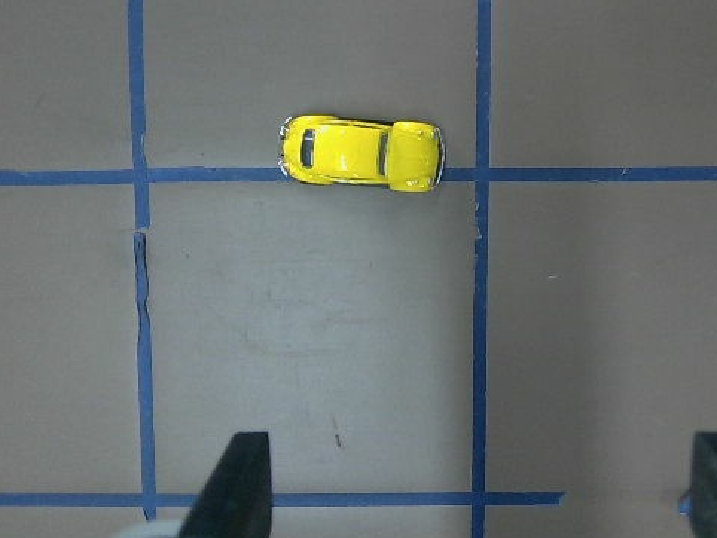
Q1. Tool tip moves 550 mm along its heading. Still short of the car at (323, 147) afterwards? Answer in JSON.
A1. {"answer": false}

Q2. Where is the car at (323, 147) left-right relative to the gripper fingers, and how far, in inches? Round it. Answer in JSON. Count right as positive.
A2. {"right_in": -3}

